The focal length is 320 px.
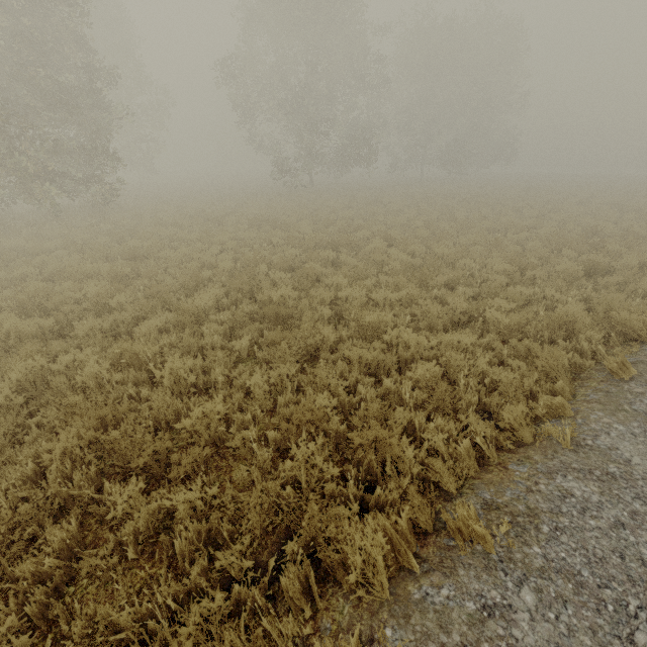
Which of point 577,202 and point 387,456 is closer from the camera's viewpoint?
point 387,456

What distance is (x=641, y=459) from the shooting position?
3.36 metres

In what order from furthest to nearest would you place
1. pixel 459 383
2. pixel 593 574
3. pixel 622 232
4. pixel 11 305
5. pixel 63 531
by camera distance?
pixel 622 232, pixel 11 305, pixel 459 383, pixel 63 531, pixel 593 574

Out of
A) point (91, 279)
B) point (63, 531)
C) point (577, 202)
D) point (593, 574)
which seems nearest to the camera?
point (593, 574)

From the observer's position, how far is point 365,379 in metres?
5.09

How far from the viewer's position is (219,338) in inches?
244

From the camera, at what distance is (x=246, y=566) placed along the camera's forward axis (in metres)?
2.72

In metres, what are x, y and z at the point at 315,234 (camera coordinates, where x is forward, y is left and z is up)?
(12.20, 0.29, 3.37)

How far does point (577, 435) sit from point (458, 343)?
104 inches

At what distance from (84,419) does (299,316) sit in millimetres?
4034

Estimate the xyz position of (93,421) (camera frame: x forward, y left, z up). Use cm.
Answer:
(396, 281, -119)

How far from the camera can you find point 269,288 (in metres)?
7.89

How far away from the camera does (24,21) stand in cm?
1329

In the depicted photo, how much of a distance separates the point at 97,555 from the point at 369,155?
33192mm

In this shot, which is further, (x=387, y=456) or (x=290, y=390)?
(x=290, y=390)

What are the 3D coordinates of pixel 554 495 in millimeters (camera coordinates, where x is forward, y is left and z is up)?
(3045, -2174, -1622)

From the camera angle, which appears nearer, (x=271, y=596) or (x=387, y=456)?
(x=271, y=596)

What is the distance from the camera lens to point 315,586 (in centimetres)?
273

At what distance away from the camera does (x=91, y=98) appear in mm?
16109

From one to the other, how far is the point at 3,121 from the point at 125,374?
15477mm

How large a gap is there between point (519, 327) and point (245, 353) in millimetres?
5228
